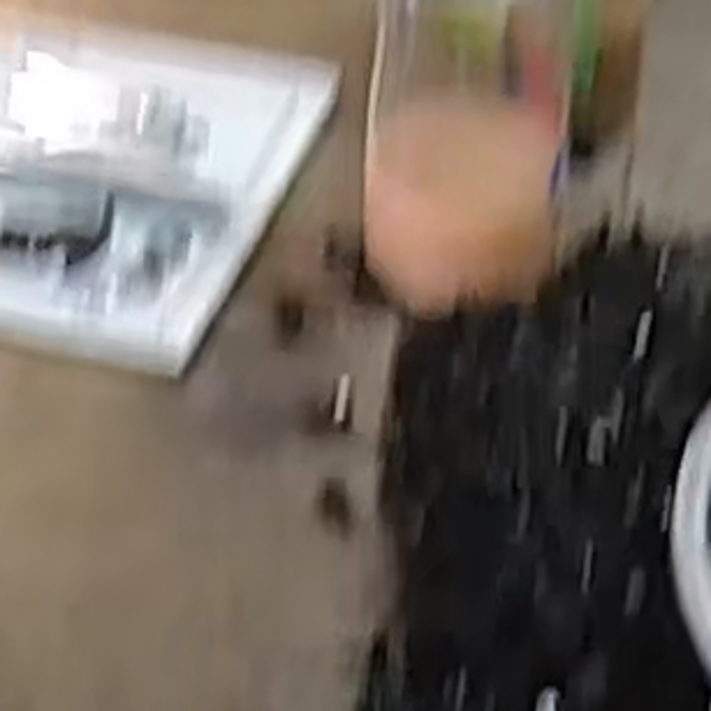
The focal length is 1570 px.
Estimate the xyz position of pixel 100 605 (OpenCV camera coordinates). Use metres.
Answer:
(-0.097, 0.096, 0.605)

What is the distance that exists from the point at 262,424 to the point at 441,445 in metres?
0.08

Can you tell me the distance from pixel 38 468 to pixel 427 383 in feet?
0.55

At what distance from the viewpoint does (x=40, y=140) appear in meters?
0.81

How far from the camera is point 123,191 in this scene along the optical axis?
0.78m

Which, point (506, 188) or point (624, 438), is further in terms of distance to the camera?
point (506, 188)

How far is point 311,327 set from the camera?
0.72 m

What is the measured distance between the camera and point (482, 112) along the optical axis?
0.72m

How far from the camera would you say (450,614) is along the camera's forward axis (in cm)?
56.3

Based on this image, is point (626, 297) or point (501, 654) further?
point (626, 297)

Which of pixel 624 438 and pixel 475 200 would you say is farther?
pixel 475 200

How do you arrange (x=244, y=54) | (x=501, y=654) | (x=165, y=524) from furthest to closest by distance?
(x=244, y=54), (x=165, y=524), (x=501, y=654)

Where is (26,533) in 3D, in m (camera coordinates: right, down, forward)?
(-0.132, 0.072, 0.636)

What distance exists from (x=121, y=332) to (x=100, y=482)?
8.7cm

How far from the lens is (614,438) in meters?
0.60

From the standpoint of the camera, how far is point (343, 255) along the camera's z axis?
0.75 metres

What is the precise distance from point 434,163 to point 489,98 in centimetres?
4.3

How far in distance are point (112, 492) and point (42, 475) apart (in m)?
0.03

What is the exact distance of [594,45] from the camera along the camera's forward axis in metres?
0.77

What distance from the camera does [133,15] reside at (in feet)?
3.02

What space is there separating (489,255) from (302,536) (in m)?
0.17

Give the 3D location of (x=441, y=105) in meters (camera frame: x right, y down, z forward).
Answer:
(0.040, -0.115, 0.723)

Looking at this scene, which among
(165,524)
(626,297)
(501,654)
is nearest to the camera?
(501,654)
